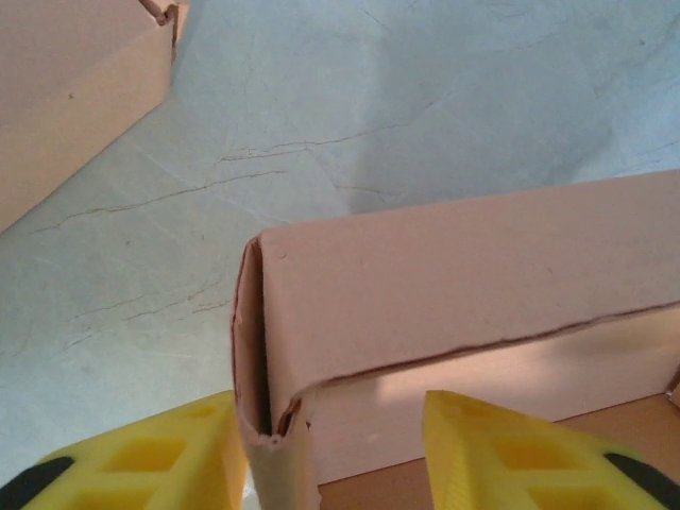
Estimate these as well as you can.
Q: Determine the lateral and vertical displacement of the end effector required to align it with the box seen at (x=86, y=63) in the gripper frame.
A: Left by 4.8 cm and up by 7.1 cm
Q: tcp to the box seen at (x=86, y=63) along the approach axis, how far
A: 1.9 cm
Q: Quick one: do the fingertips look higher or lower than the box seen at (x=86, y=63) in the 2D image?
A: Lower
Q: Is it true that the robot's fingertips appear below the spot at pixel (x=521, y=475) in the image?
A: No
